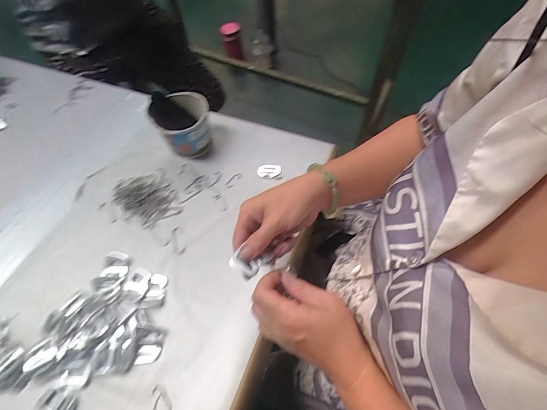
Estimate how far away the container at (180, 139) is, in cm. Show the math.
Opposite edges: (180, 91), (180, 156)
Actual size ≈ 11.2 cm
Apparent size = 156 − 91 = 65 px
Focal length ≈ 300 px
Distance from the camera = focal length × actual size ÷ apparent size = 300 × 11.2 ÷ 65 = 51.7 cm
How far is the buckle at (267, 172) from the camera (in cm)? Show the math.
Opposite edges: (256, 171), (281, 171)
Actual size ≈ 4.2 cm
Apparent size = 281 − 256 = 25 px
Distance from the camera = focal length × actual size ÷ apparent size = 300 × 4.2 ÷ 25 = 50.4 cm
